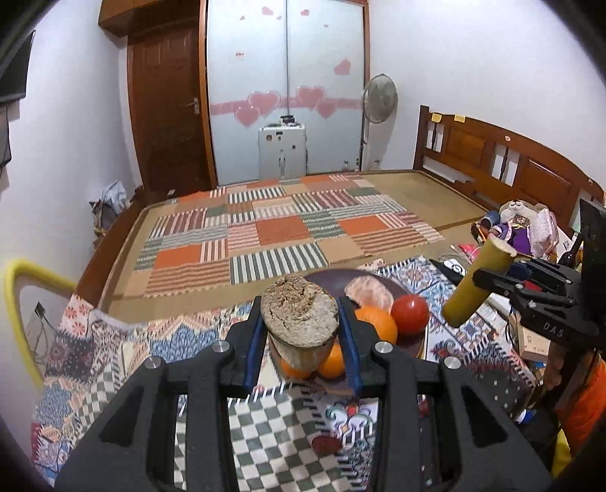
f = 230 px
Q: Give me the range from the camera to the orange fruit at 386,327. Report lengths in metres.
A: The depth is 0.217 metres.
